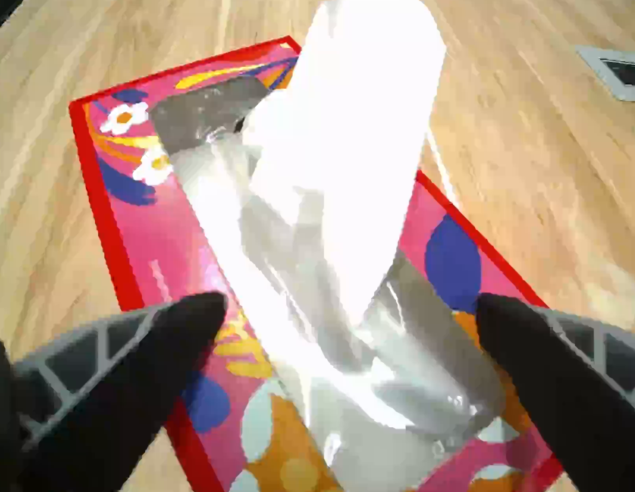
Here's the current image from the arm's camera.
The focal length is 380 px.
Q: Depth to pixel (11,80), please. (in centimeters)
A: about 36.0 cm
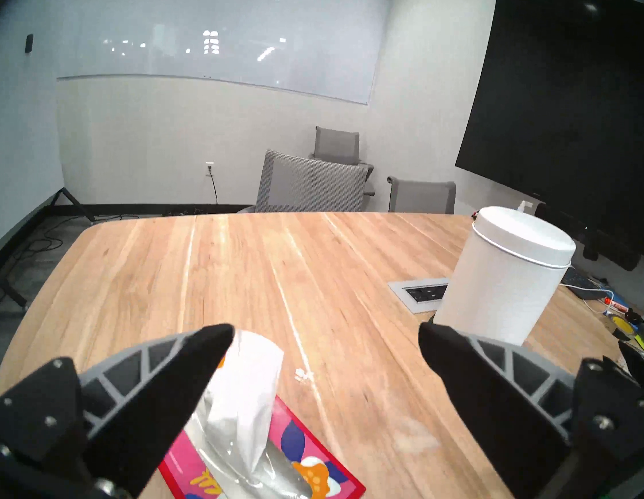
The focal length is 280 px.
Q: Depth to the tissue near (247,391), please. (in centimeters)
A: about 22.2 cm
